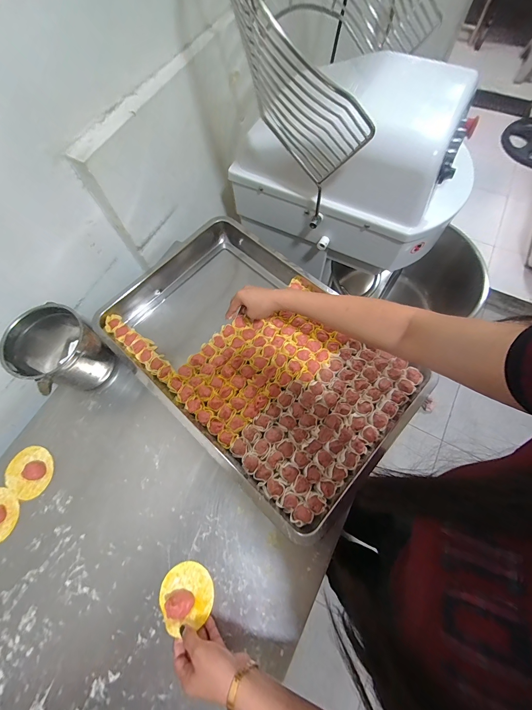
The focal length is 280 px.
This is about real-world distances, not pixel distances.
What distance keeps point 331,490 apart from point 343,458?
0.176ft

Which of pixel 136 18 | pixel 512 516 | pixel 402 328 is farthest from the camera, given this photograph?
pixel 136 18

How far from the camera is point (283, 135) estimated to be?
518 millimetres

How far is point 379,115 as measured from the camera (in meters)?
0.77

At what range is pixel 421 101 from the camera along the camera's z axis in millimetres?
670

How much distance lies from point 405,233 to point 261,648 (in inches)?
30.02

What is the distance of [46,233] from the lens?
1.595 ft

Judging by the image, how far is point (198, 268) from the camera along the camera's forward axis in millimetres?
656

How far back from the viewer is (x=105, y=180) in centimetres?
49.8

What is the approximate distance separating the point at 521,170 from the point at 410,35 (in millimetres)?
1527

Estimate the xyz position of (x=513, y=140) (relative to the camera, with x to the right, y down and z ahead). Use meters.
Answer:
(1.423, -1.229, 1.631)

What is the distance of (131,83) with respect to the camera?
1.657ft

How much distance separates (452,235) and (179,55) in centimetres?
85.1

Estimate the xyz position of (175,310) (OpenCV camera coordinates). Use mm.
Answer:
(-204, -100, 639)

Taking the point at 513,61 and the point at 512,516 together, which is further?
the point at 513,61

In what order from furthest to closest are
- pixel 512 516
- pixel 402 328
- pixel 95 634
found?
pixel 95 634, pixel 402 328, pixel 512 516

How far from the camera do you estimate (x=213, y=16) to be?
0.57 m

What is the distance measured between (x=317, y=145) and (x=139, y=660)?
86.4cm

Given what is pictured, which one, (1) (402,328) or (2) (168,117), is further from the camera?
(2) (168,117)

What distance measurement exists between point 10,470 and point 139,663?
1.238 feet

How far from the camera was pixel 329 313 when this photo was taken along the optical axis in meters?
0.43

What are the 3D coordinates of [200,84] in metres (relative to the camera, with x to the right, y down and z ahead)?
(-0.137, -0.571, 0.601)

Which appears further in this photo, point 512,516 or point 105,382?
point 105,382
